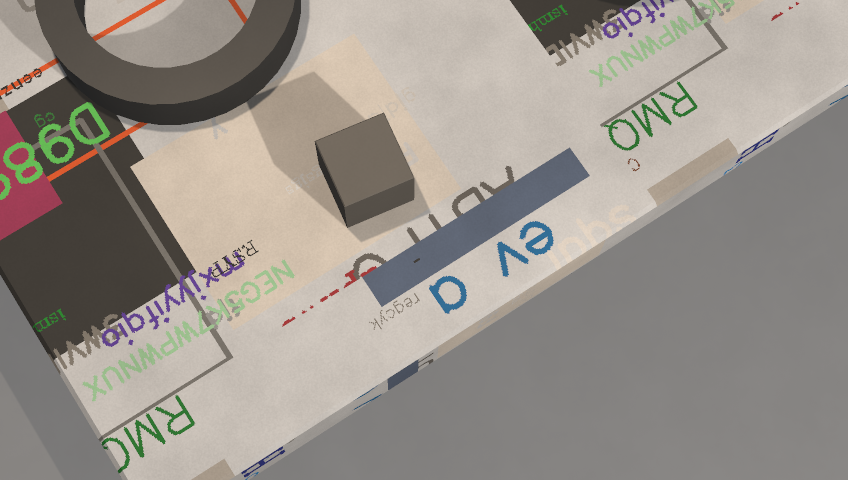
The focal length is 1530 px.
Input: Looking at this photo, what's the depth of pixel (x=94, y=97)?
1: 1.010 m 2: 0.389 m 3: 0.627 m
Output: 3
Input: Is the cube at pixel (x=365, y=170) more than 0.44 m from where the picture was taken?
1: Yes 2: No
Output: 1
Input: How far back from the lens is pixel (x=717, y=290)?
1: 5.794 m 2: 1.523 m 3: 2.970 m 4: 0.781 m
Output: 2
Input: Say how far pixel (x=751, y=17) is from the cube at pixel (x=365, y=170).
1: 0.183 m 2: 0.104 m 3: 0.059 m
Output: 1
Input: Pixel (x=705, y=453) is how far from pixel (x=72, y=6)?
1: 0.545 m 2: 0.998 m
Output: 2
Input: Would you say pixel (x=751, y=17) sits under 0.3 m away from the camera?
1: Yes 2: No
Output: 2
Input: In three-dimensional space, how far apart are pixel (x=169, y=197) and pixel (x=422, y=70)?
1: 0.118 m 2: 0.176 m 3: 0.079 m
Output: 1
Input: Estimate the distance between the camera and pixel (x=705, y=453).
1: 2.985 m 2: 1.478 m 3: 0.732 m
Output: 2
